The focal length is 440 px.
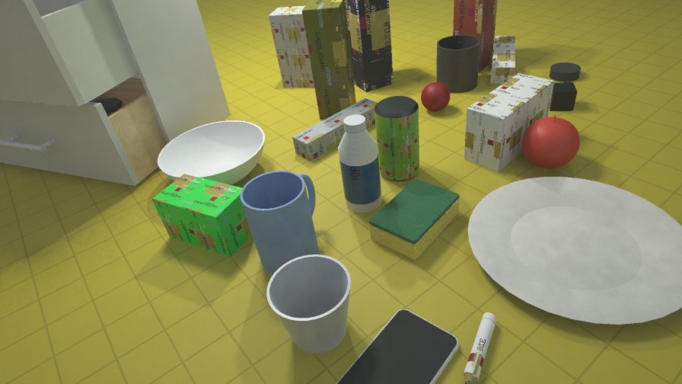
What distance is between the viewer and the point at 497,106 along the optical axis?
2.228 feet

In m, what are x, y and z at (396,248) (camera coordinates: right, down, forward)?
(0.074, 0.075, 0.588)

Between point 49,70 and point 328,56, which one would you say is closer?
point 49,70

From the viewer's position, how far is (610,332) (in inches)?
18.26

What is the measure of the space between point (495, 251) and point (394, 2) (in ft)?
4.02

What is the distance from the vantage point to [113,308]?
1.882 feet

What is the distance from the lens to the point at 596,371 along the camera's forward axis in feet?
1.42

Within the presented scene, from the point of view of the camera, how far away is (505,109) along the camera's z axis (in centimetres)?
66.9

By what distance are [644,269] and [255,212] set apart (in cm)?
45.8

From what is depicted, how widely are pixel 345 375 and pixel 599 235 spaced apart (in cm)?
37.0

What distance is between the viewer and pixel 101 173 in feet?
2.62

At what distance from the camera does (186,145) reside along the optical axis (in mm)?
817

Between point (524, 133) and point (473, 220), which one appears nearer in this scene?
point (473, 220)

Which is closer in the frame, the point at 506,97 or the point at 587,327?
the point at 587,327

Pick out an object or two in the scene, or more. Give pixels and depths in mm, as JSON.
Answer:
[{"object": "bowl", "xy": [214, 152], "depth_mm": 836}, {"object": "box", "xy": [503, 59], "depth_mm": 955}]

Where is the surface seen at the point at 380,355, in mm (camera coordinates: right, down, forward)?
(41, 171, 466)

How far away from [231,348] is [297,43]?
2.320 ft

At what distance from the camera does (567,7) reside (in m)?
1.29
